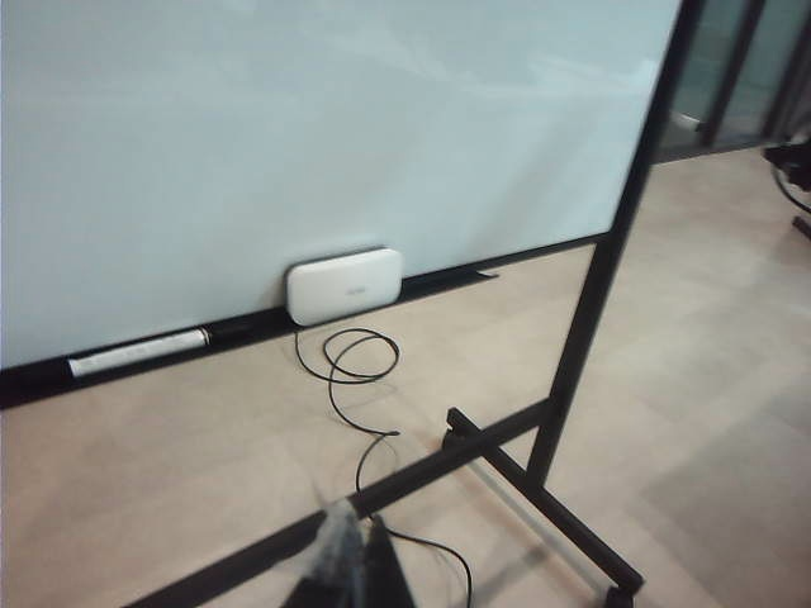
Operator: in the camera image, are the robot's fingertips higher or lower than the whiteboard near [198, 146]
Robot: Lower.
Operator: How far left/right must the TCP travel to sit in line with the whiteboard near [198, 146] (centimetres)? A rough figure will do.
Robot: Left by 16 cm.
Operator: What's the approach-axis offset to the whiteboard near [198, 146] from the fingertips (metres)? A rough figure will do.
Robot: 0.39 m.
